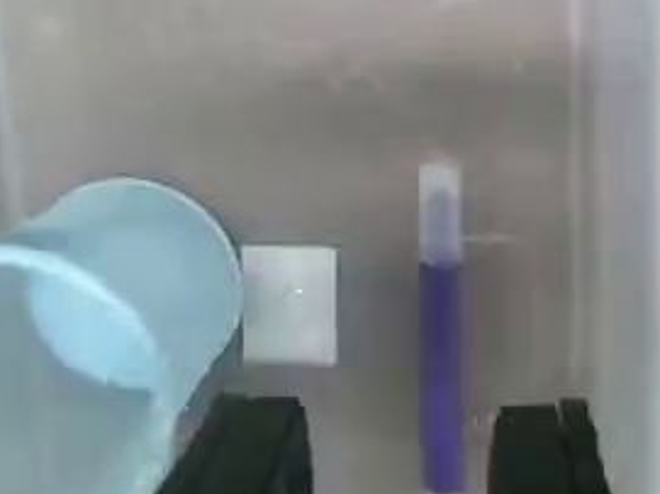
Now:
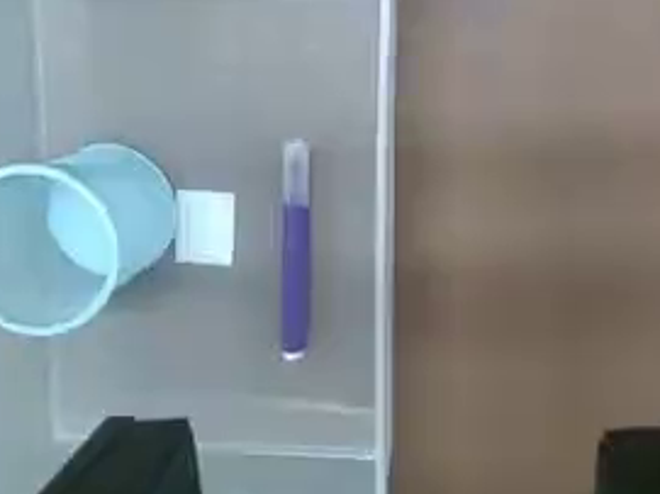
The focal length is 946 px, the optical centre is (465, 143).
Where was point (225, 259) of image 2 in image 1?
[325, 354]
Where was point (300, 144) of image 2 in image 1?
[447, 168]
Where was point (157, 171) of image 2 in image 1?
[206, 218]
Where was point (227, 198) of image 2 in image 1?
[325, 255]
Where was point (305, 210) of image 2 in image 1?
[453, 272]
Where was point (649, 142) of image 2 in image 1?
out of view
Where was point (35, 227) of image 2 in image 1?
[10, 326]
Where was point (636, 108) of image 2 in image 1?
out of view
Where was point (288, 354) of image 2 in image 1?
out of view
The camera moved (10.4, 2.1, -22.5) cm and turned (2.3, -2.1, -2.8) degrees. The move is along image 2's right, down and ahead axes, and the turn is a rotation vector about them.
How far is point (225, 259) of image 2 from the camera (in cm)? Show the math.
Same point in image 1: (325, 354)
Lens distortion: small
Corrected for the turn = (325, 354) rotated by (-2.3, 2.1, 2.8) degrees = (348, 387)
Parallax in y = 387 - 259 = 128 px
Pixels from centre = 387 - 143 = 244 px
Depth = (focal length * move down - pixels from centre * move ahead) / parallax = (946 * 2.1 - 244 * (-22.5)) / 128 = (1986.6 - (-5490)) / 128 = 7476.6 / 128 = 58.4 cm
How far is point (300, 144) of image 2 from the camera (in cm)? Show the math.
Same point in image 1: (447, 168)
Lens distortion: small
Corrected for the turn = (447, 168) rotated by (-2.3, 2.1, 2.8) degrees = (480, 206)
Parallax in x = 480 - 300 = 180 px
Pixels from centre = 480 - 465 = 15 px
Depth = (focal length * move right - pixels from centre * move ahead) / parallax = (946 * 10.4 - 15 * (-22.5)) / 180 = (9838.4 - (-337.5)) / 180 = 10175.9 / 180 = 56.5 cm
